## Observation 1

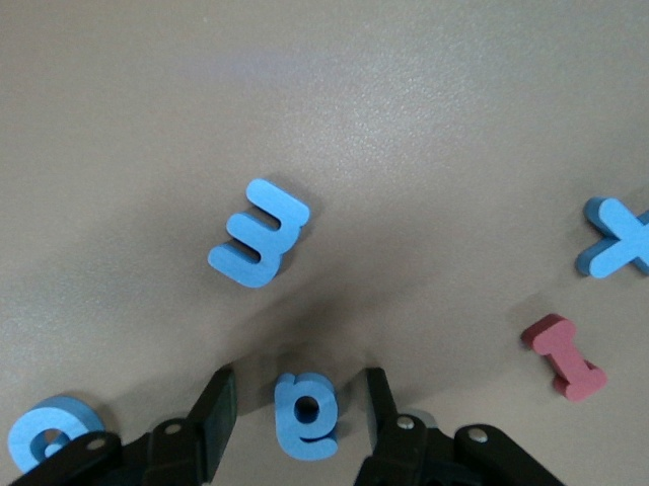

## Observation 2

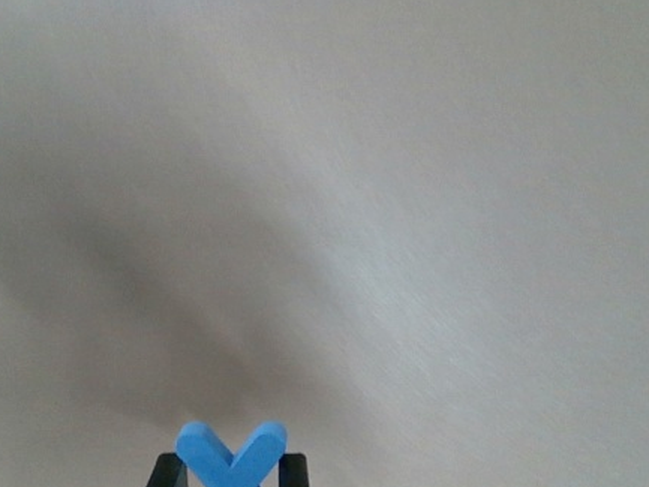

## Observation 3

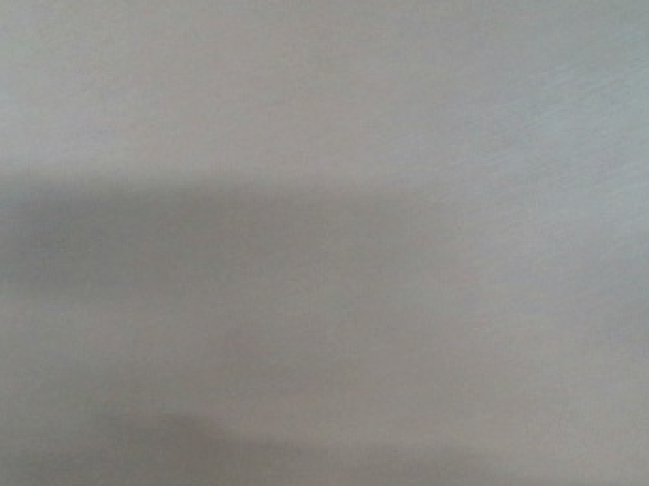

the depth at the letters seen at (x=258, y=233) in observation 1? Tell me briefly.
Around 5.4 in.
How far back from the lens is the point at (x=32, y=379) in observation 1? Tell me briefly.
I'd estimate 6.0 in.
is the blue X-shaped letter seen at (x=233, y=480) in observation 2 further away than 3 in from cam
yes
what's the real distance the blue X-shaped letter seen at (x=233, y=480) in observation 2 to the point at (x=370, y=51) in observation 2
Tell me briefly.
~5.7 in
